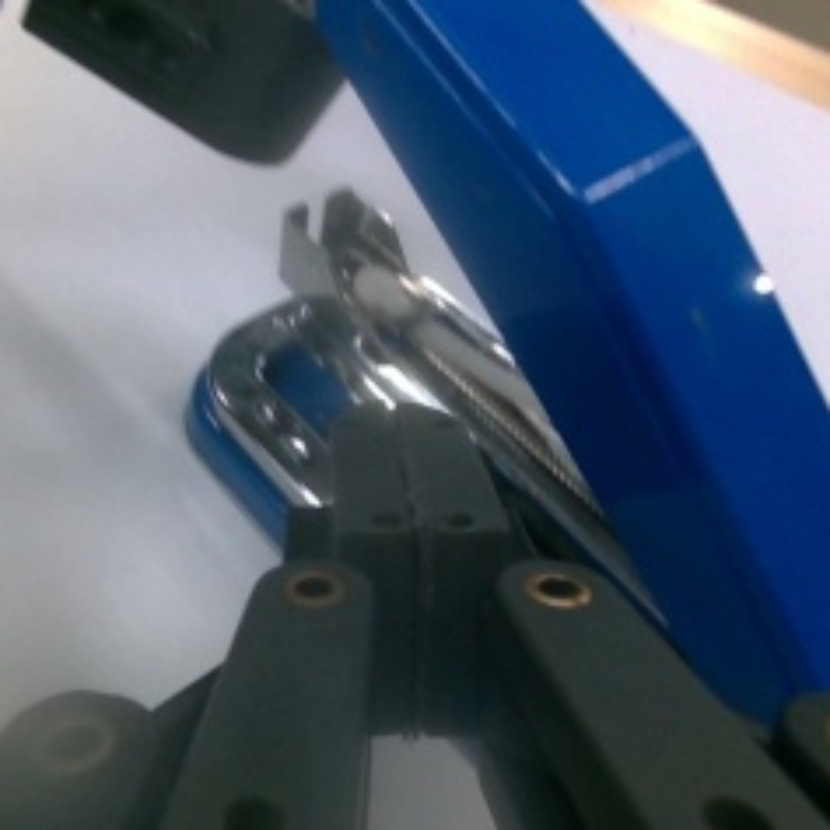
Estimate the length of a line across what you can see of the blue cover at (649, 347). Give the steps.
Physical size ≈ 2.8 cm
Endpoints: (547, 407), (767, 278)
Size in the image = √((767 - 547)² + (407 - 278)²) = 255 px
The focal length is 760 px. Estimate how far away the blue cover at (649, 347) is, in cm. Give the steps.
Depth = focal length · physical size / size in the image = 760 · 2.8 / 255 = 8.3 cm
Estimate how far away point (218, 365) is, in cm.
13.5
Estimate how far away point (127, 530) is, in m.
0.131
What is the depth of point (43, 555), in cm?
12.7
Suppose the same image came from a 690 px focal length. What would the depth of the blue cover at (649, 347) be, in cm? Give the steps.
Depth = focal length · physical size / size in the image = 690 · 2.8 / 255 = 7.6 cm
